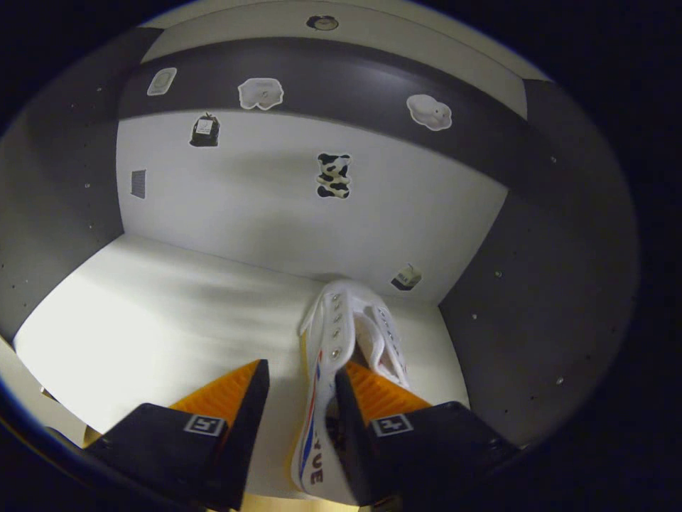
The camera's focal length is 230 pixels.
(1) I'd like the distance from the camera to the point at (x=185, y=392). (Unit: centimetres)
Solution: 11.0
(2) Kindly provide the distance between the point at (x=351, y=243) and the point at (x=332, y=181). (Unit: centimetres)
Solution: 8.0
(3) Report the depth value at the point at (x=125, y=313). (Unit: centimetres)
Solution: 13.7
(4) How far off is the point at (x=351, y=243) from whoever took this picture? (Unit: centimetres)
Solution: 25.5
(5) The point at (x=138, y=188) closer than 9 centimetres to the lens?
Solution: no
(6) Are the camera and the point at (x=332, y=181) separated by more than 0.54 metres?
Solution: no
